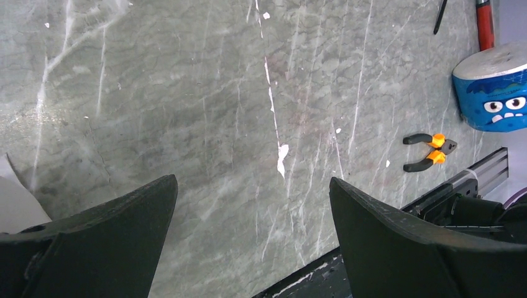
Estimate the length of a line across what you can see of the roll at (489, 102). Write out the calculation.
True size ≈ 13.5 cm
Edges: (489, 49), (489, 131)
Size in the image = 131 − 49 = 82 px
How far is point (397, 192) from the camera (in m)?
0.38
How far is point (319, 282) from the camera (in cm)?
29.9
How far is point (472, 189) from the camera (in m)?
0.50
